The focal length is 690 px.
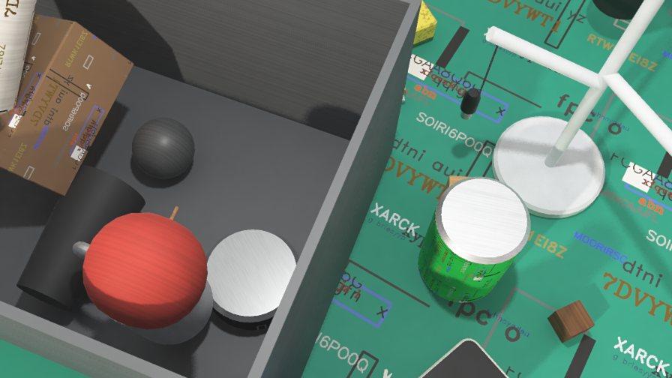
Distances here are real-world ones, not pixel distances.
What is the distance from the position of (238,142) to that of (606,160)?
362 mm

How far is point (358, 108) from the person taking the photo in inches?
24.71

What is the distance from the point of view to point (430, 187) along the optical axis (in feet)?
2.192

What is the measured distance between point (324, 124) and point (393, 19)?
18.8cm

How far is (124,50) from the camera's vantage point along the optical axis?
0.697 metres

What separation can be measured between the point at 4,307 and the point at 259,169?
0.316m

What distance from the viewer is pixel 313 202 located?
0.655 metres

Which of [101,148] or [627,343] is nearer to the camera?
[627,343]

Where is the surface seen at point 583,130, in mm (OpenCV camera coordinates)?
(250, -59, 699)

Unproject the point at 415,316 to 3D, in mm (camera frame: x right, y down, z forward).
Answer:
(70, 113, 613)

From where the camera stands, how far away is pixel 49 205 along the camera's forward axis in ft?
2.127

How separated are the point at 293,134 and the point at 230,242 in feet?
0.465

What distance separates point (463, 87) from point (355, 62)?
0.189 meters

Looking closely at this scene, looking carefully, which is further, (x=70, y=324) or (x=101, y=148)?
(x=101, y=148)

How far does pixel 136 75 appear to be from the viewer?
2.339 ft

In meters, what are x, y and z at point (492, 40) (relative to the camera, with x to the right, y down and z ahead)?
(0.114, -0.109, 0.508)

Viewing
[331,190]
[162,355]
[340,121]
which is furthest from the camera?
[340,121]

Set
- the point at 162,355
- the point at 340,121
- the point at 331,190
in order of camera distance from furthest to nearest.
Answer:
the point at 340,121 > the point at 162,355 > the point at 331,190

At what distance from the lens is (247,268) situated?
58.9 cm

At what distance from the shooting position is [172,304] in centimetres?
42.0

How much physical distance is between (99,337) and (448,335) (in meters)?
0.301

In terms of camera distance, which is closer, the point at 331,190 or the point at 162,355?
the point at 331,190

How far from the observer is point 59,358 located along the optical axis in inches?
20.40
